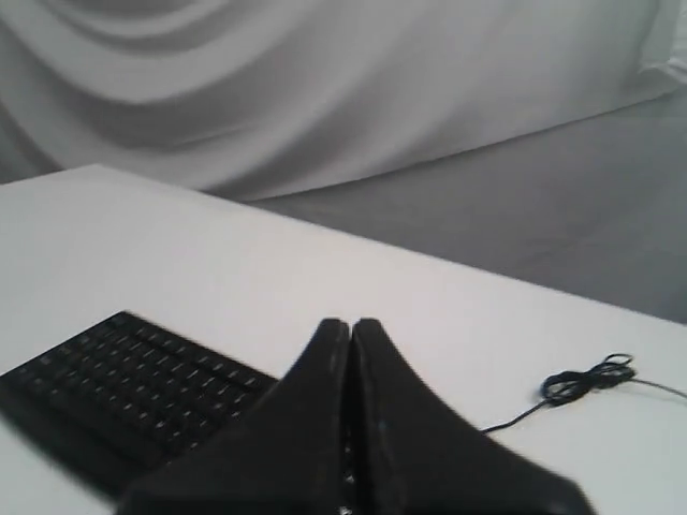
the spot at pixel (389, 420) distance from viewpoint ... 7.4 cm
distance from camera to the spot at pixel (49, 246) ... 73.8 cm
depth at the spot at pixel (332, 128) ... 118.0 cm
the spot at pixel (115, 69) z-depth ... 123.7 cm
